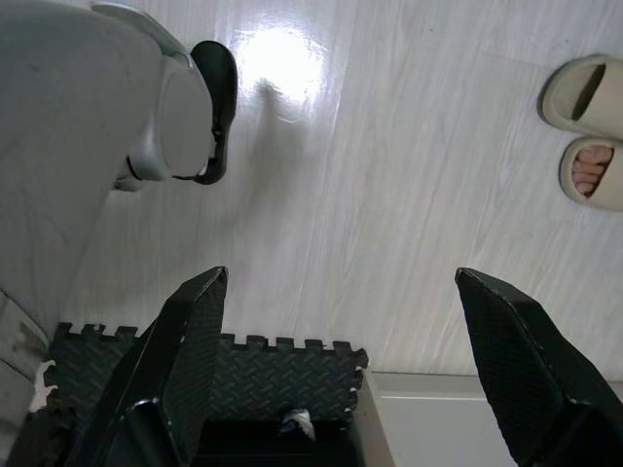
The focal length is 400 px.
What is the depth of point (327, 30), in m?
0.542
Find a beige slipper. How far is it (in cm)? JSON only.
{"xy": [582, 94], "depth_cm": 57.0}
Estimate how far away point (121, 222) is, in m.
0.610
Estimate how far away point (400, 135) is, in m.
0.601
